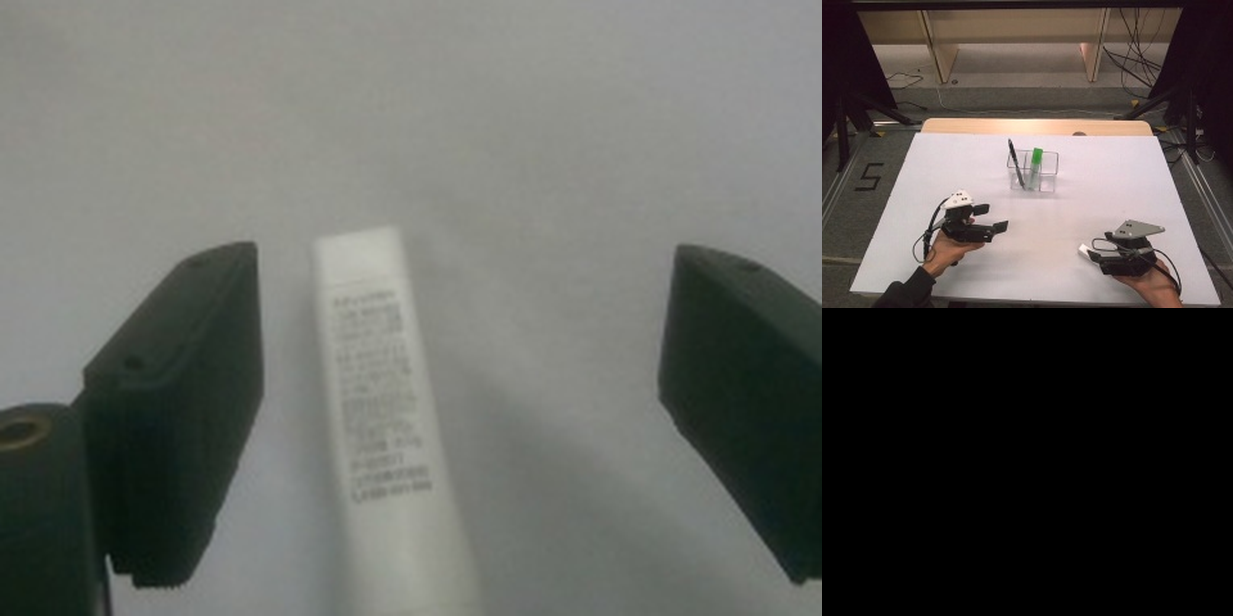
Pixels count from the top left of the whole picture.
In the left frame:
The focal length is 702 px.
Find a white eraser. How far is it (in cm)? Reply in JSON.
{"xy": [391, 421], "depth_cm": 12.0}
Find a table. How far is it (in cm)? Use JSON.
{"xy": [688, 49], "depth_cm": 18.7}
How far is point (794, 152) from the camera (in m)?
0.17
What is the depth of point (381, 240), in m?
0.14
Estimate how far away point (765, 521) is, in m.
0.08
